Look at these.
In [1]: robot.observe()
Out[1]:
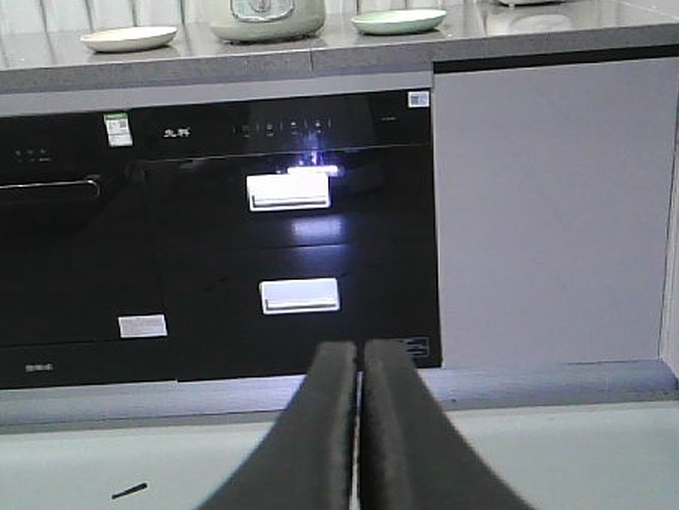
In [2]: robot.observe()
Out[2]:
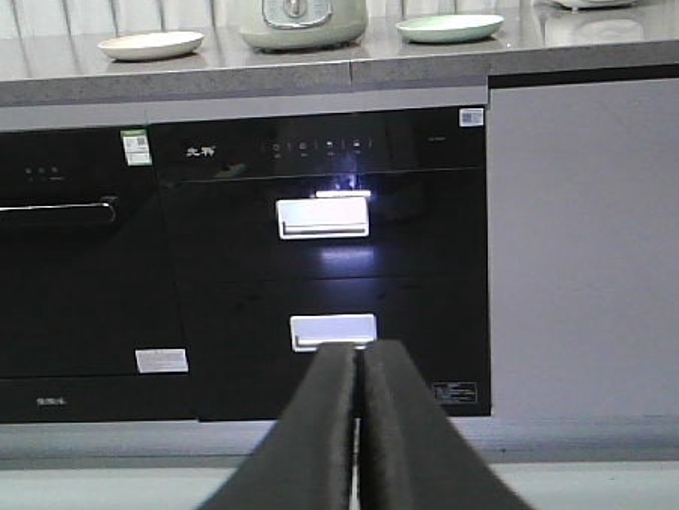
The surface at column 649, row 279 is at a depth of 1.34 m.
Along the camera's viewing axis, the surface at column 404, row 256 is 1.37 m out.
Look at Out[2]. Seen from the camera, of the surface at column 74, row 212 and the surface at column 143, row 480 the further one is the surface at column 143, row 480.
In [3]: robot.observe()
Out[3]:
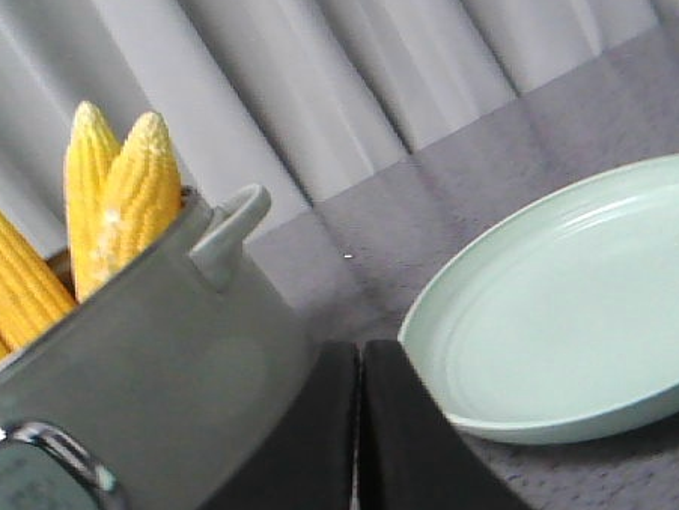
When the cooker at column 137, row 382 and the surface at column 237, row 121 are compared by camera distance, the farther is the surface at column 237, row 121.
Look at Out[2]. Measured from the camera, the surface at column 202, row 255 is 1.41 m away.
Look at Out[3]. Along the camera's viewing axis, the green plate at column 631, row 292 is 0.34 m out.
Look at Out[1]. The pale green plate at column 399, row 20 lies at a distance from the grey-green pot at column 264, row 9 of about 0.28 m.
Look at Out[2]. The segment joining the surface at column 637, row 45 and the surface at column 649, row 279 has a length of 0.42 m.
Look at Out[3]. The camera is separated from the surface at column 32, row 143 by 0.83 m.
